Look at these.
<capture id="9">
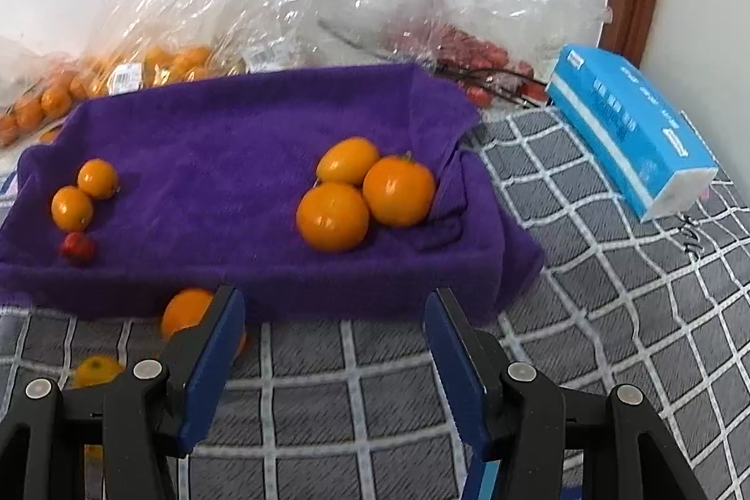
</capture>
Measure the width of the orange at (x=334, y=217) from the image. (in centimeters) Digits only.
4.0
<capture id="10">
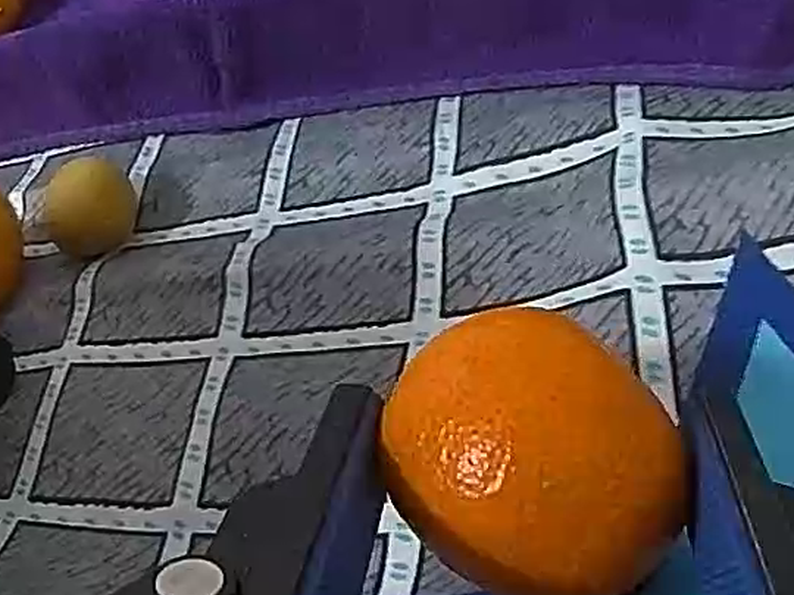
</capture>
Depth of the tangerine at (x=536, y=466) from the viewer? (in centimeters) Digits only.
9.9
